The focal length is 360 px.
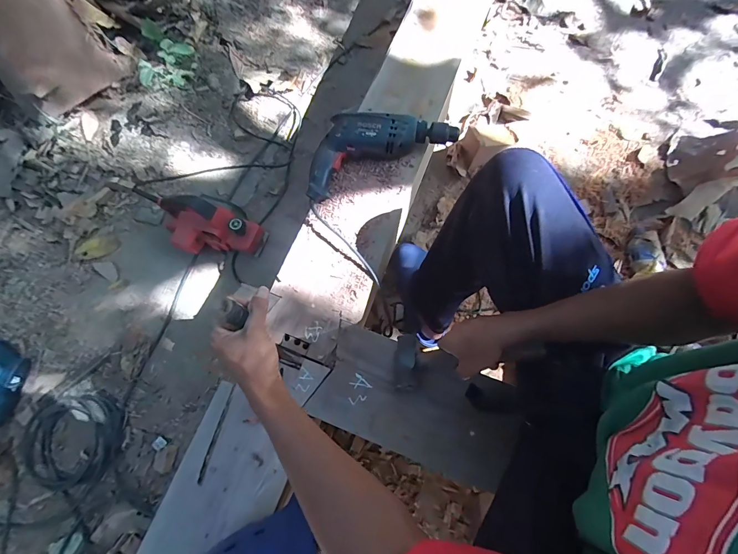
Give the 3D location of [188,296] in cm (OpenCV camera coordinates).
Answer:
(-46.9, 5.1, 93.6)

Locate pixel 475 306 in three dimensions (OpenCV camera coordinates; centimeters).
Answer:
(26.8, 7.5, 91.0)

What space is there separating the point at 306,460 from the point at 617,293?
15.02 inches

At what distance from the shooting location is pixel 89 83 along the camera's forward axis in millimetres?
1055

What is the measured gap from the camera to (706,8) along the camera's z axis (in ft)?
3.886

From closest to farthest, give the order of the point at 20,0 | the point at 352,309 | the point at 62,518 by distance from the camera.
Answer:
the point at 352,309
the point at 62,518
the point at 20,0

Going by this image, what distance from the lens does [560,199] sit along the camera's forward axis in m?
0.483

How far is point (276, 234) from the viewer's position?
992mm

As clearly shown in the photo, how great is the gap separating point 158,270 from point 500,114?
1.060 meters

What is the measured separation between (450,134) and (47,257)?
1.071 meters

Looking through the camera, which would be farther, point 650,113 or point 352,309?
point 650,113

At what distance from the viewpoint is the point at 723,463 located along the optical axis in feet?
0.692

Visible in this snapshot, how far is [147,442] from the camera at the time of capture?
32.99 inches

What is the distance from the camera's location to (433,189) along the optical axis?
3.340 feet

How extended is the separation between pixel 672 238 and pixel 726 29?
787 mm

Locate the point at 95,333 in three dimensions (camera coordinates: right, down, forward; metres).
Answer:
(-0.684, 0.140, 0.901)

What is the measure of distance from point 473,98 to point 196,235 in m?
0.895

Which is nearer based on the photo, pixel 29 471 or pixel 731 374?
pixel 731 374

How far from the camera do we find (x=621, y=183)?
101.8 centimetres

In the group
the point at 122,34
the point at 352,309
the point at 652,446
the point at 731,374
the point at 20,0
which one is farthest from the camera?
the point at 122,34

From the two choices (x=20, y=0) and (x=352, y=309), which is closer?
(x=352, y=309)

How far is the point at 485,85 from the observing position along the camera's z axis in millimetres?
1120

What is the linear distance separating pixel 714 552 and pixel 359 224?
598mm
